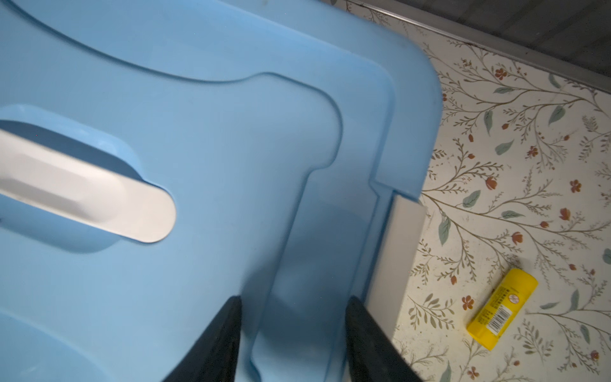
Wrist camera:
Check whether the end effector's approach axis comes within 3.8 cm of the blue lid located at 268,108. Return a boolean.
false
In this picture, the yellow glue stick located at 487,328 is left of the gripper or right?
That's right.
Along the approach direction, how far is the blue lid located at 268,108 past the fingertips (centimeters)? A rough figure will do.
5 cm more.
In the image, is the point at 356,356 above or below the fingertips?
In the image, the point at 356,356 is below the fingertips.
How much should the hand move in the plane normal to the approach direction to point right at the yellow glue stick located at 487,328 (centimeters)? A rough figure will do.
You'd move 23 cm to the right and 16 cm down.
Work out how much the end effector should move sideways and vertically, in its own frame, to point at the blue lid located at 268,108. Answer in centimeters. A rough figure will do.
The in-plane displacement from the gripper axis to the blue lid located at 268,108 amounts to 1 cm to the left and 7 cm up.
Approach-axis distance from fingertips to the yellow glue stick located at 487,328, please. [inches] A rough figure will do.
4 in along the approach axis.
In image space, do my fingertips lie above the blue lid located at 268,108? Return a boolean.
False.
